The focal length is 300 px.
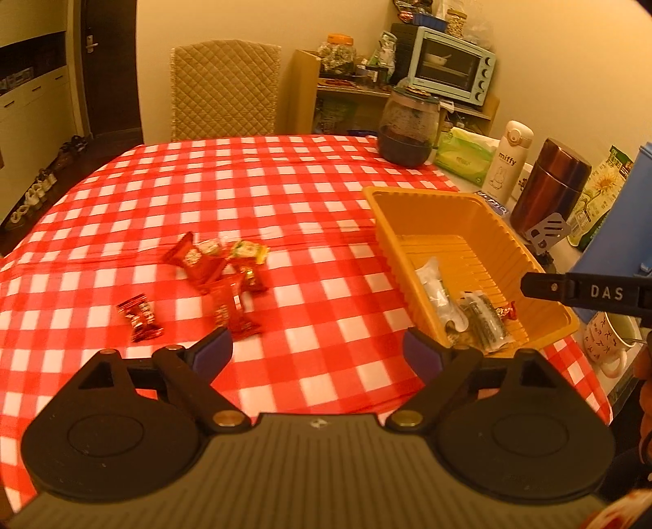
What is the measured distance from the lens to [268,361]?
267mm

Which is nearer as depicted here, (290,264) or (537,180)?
(290,264)

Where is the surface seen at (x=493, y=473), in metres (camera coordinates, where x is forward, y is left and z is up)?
(0.038, -0.032, -0.040)

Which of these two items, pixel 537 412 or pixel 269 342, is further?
pixel 269 342

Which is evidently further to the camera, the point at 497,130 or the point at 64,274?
the point at 497,130

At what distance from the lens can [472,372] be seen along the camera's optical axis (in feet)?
0.257

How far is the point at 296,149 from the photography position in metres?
0.613

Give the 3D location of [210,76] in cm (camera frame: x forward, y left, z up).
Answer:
(95.9, 40.8, 68.9)

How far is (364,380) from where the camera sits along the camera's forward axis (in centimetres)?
26.3

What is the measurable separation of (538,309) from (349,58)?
116.9 centimetres

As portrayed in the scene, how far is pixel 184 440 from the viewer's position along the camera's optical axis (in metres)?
0.049

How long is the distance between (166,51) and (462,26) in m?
1.312

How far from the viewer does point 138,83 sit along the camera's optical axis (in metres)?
1.046

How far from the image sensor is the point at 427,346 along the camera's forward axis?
0.360ft

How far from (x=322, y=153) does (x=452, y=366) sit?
1.934ft

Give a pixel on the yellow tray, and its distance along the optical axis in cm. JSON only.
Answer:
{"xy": [407, 212], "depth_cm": 41.4}

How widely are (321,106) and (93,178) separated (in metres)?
1.141

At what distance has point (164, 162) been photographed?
52.0cm
